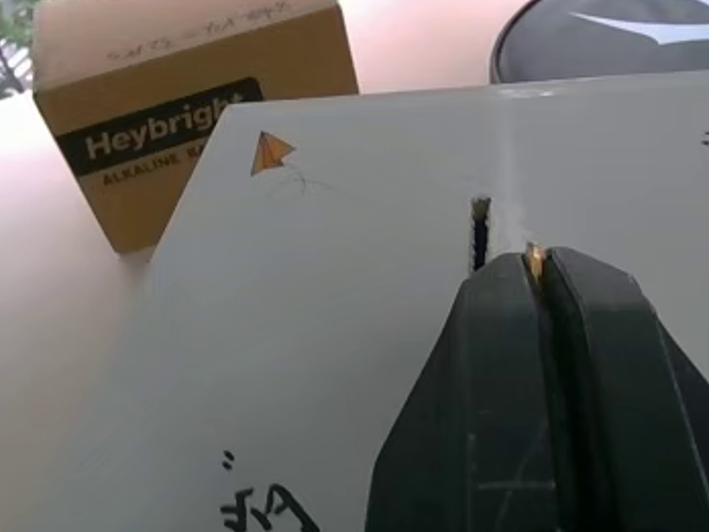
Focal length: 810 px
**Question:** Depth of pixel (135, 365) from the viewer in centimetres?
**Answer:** 12.8 cm

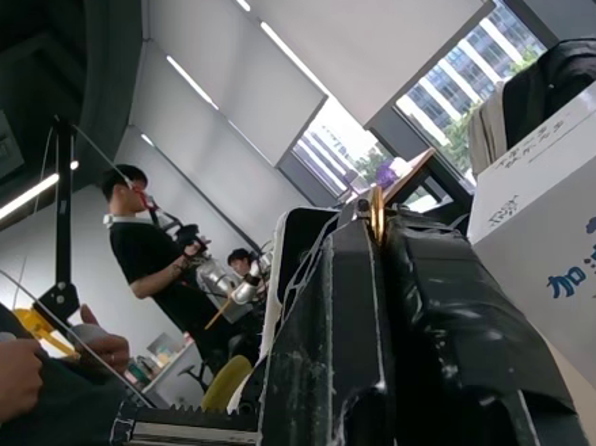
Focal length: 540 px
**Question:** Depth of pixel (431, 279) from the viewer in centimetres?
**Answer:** 6.6 cm

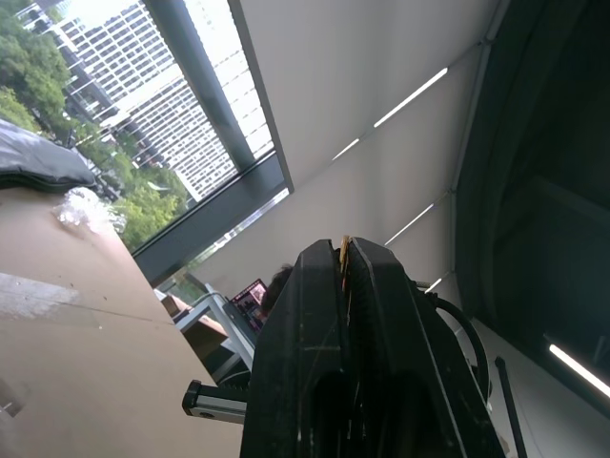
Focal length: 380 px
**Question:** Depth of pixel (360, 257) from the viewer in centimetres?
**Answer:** 8.1 cm

